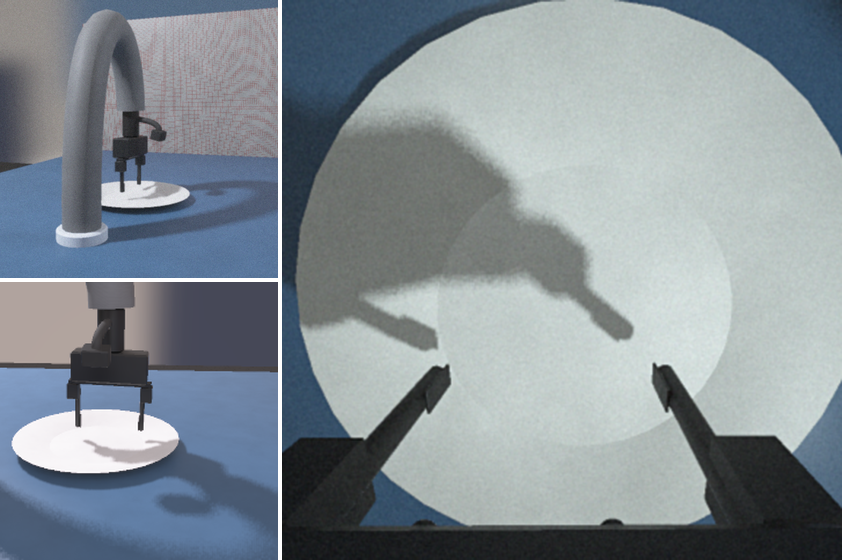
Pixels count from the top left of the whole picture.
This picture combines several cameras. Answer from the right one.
Query: What's the distance to the spot at pixel (831, 43) from the camera position (m)?
Result: 0.122
Query: Depth of the spot at pixel (727, 306) from the viewer (m)?
Result: 0.145
Query: At what distance from the camera does the spot at pixel (425, 161) appear (m)?
Result: 0.124
Query: What depth would a depth sensor at the camera report for the plate at (580, 261) (m)?
Result: 0.140
Query: Find the depth of the spot at pixel (775, 71). (in m)
Result: 0.109
Query: distance the spot at pixel (425, 161) and the spot at pixel (573, 274)
(in m)
Result: 0.081
Query: how far between the spot at pixel (723, 192) and the plate at (580, 261)
(in m)
Result: 0.073
